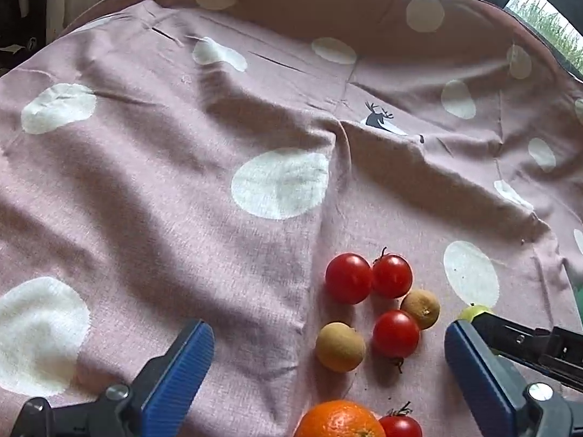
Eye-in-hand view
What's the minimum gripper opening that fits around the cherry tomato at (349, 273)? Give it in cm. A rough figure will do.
3 centimeters
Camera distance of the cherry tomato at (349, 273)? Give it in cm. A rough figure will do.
19 centimeters
